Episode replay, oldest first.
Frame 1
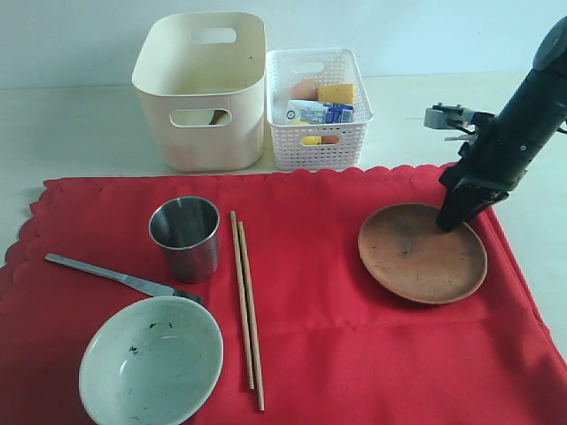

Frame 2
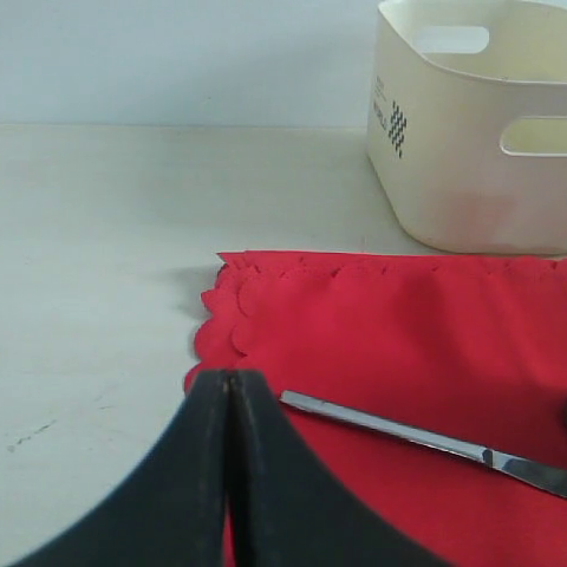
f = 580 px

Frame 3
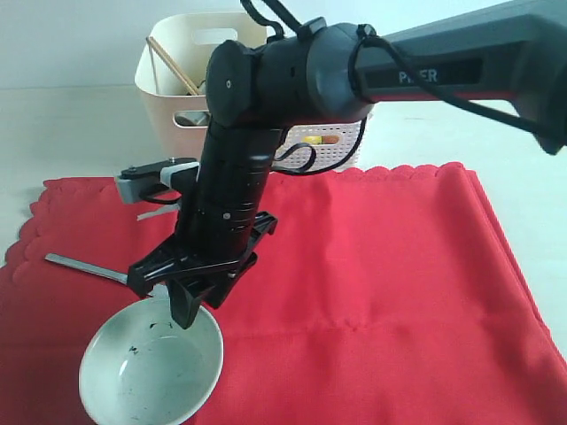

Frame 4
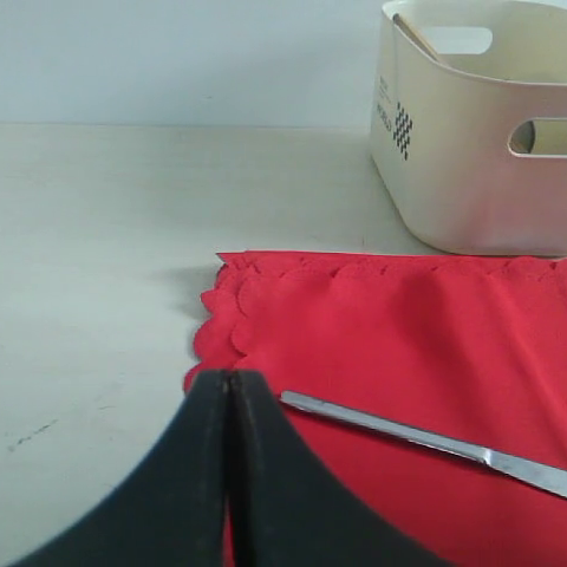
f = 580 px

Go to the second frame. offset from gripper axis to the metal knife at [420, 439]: Right by 9.8 cm, down by 12.4 cm.
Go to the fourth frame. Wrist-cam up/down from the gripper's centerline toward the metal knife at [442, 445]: Down.
